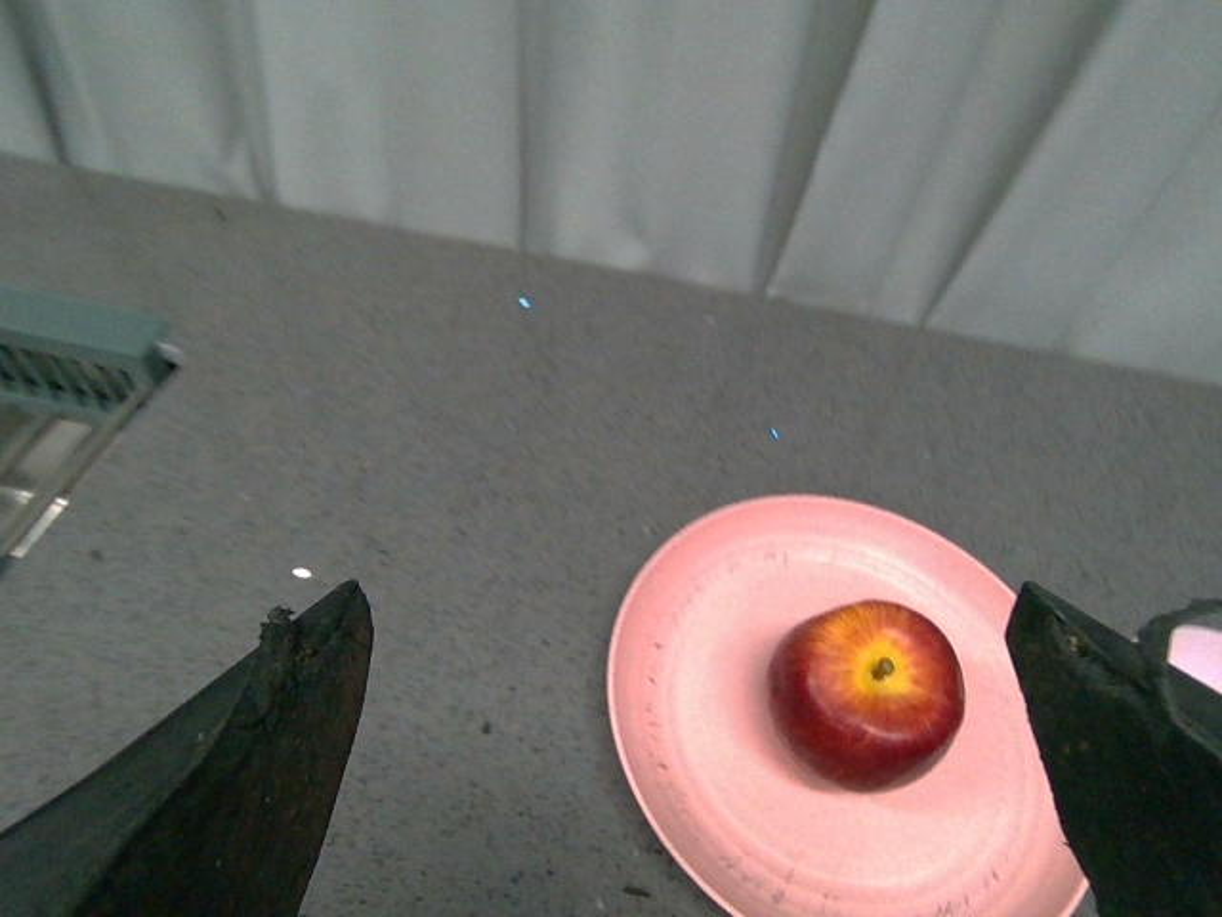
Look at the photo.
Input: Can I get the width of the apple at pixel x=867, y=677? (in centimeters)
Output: Side to side, the width of the apple at pixel x=867, y=677 is about 7.8 centimeters.
